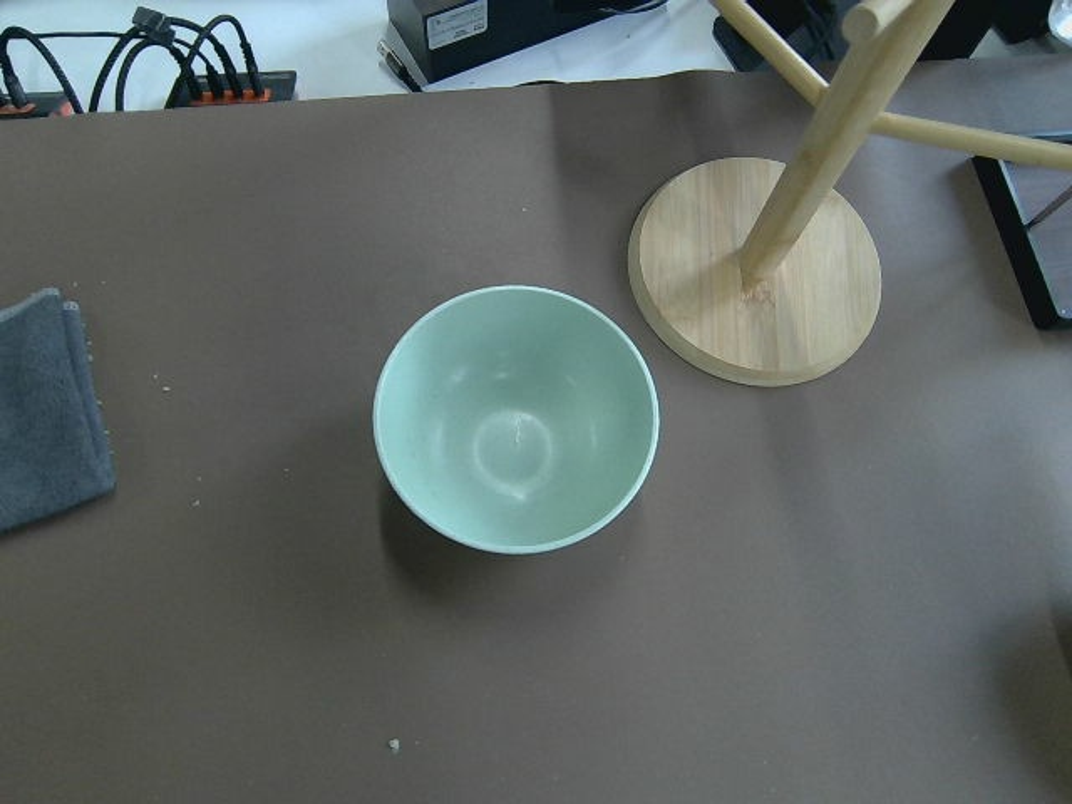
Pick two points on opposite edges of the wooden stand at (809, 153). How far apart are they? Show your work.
Actual size ≈ 18.3 cm
Edges: (638, 301), (910, 67)
Apparent size = √((910 − 638)² + (301 − 67)²) = 359 px
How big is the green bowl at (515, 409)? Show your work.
Actual size ≈ 13.2 cm
Edges: (374, 419), (657, 419)
Apparent size = 657 − 374 = 283 px
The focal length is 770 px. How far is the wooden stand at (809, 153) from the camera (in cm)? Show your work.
Distance = focal length × actual size ÷ apparent size = 770 × 18.3 ÷ 359 = 39.3 cm
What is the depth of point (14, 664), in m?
0.36
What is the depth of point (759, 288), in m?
0.45
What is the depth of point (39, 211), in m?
0.45
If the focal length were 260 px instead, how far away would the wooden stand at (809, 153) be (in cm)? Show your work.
Distance = focal length × actual size ÷ apparent size = 260 × 18.3 ÷ 359 = 13.3 cm
